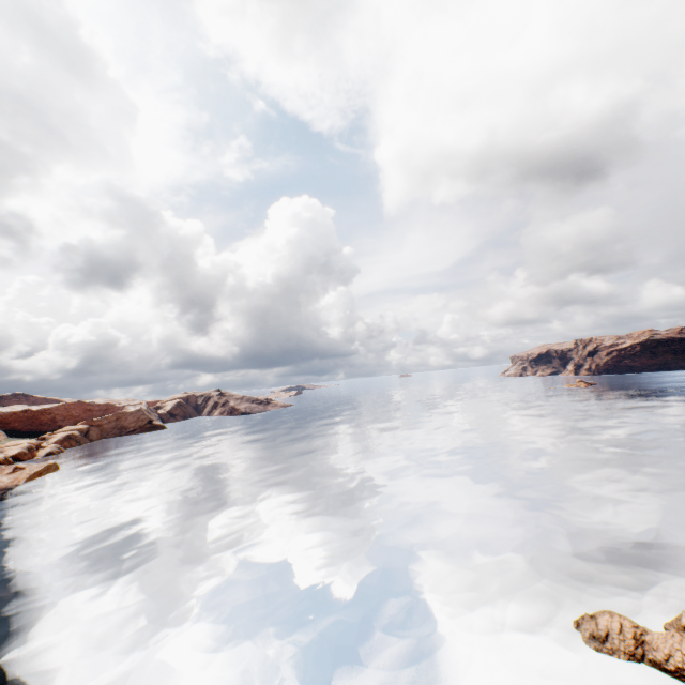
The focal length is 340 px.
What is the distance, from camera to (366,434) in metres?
64.0

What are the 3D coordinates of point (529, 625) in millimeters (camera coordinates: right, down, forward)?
(8239, 12489, 15109)

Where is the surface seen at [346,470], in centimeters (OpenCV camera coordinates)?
(46, 1559, 4175)

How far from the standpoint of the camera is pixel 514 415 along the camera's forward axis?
218 ft

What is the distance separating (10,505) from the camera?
4216 cm

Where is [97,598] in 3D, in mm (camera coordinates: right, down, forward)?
(-14705, 15413, 20594)

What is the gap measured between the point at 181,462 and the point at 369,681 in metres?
51.4

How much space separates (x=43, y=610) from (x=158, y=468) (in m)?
36.0

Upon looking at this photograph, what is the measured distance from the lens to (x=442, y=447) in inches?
1879

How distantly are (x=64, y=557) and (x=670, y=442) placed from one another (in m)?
60.6

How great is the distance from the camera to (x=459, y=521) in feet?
83.7

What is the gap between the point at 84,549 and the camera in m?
27.6

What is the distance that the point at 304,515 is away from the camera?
29.7 meters

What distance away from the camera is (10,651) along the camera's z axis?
1694 cm

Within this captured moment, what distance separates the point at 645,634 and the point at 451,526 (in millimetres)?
12356

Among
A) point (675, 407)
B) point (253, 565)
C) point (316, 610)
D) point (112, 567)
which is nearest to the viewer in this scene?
point (316, 610)

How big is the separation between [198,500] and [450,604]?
2875 cm

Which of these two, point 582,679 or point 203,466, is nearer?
point 582,679

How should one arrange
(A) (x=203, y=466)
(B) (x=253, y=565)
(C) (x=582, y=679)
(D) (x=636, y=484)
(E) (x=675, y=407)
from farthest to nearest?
1. (E) (x=675, y=407)
2. (A) (x=203, y=466)
3. (D) (x=636, y=484)
4. (B) (x=253, y=565)
5. (C) (x=582, y=679)

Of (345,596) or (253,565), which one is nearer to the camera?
(345,596)

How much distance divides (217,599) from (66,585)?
1156 cm

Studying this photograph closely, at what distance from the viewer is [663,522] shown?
73.1 ft

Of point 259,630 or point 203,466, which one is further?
point 203,466
